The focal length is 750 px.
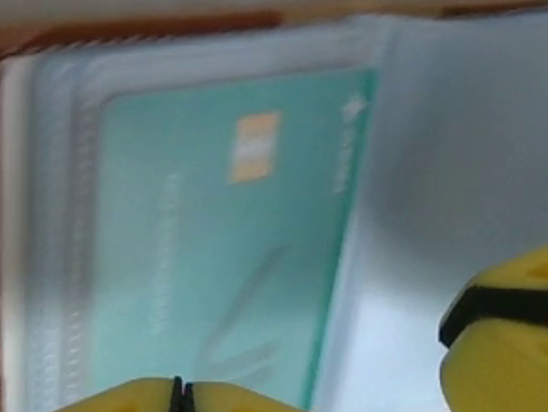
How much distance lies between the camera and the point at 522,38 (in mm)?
151

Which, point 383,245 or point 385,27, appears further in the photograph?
point 383,245

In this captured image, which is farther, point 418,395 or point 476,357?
point 418,395

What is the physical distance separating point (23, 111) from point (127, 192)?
0.02 m

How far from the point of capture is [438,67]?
5.59 inches

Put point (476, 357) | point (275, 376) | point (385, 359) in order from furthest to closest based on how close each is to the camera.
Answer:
point (385, 359) → point (275, 376) → point (476, 357)

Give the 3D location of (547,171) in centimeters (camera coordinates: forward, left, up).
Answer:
(17.6, -6.1, 0.8)

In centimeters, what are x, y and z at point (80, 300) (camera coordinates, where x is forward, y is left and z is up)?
(10.6, 2.8, -1.4)

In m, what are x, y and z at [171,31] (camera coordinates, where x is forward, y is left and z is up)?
(0.108, 0.015, 0.026)

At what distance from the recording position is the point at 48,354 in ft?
0.35

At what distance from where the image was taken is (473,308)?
0.14 m

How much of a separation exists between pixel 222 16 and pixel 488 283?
0.07m

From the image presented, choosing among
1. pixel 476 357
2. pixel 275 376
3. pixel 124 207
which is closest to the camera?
pixel 124 207

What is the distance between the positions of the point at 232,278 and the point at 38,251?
3.7 cm

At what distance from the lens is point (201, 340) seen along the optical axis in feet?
0.42

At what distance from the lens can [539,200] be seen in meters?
0.18

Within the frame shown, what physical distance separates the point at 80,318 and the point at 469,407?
0.209ft

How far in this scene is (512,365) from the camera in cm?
12.0

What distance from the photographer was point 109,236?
104mm

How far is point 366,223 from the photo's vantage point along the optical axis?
0.15m

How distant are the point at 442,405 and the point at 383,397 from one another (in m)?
0.03

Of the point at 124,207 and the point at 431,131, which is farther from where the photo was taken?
the point at 431,131

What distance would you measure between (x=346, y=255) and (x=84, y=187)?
0.07 meters
